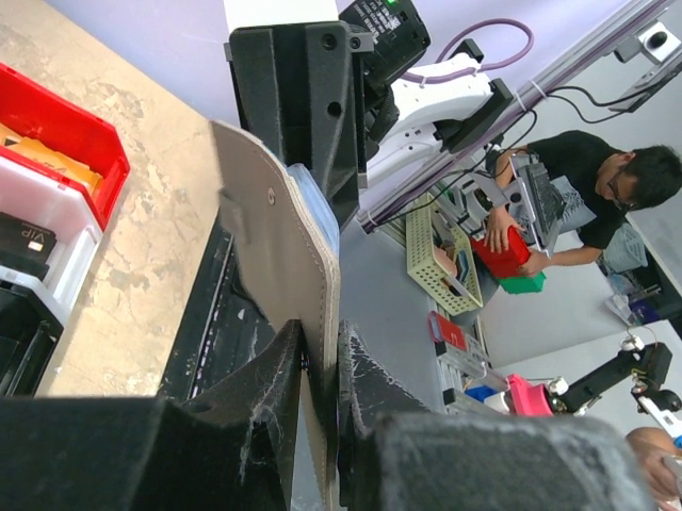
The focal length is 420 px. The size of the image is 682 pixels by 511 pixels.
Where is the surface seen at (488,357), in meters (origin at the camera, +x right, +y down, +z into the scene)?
(1.030, 0.710, 2.991)

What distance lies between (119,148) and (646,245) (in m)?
3.09

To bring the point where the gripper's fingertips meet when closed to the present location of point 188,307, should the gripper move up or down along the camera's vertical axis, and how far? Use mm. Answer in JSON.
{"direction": "down", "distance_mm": 37}

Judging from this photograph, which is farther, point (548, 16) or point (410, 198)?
point (410, 198)

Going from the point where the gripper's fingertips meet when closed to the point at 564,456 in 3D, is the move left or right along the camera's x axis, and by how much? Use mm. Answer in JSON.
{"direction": "right", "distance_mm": 24}

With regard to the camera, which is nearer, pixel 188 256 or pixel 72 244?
pixel 72 244

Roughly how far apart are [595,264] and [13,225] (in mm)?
2988

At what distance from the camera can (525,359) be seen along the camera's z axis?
2.75m

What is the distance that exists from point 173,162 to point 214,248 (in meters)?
0.16

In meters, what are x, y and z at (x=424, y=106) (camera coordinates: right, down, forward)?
(0.080, -0.155, 0.419)

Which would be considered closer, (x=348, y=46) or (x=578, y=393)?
(x=348, y=46)

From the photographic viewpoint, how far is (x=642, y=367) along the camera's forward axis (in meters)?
0.85

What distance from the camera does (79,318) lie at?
1.408ft

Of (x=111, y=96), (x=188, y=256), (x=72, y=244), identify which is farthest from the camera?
(x=111, y=96)

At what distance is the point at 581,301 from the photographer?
2625 millimetres

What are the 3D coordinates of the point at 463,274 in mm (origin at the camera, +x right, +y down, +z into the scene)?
(292, 38, 1039)

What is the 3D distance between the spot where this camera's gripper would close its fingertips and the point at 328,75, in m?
0.13

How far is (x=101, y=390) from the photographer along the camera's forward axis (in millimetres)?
410

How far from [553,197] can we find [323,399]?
3.132 ft

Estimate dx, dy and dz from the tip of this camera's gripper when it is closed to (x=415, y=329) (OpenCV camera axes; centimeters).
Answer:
(15.6, 12.7, 74.6)

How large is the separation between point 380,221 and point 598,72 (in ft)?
1.67

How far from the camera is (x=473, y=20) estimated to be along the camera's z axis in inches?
27.40

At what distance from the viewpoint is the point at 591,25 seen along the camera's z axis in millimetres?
701

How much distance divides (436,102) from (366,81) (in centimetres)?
15.7

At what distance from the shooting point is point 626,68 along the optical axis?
739mm

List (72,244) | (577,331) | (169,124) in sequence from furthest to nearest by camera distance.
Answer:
(577,331) → (169,124) → (72,244)

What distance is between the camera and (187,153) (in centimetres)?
67.9
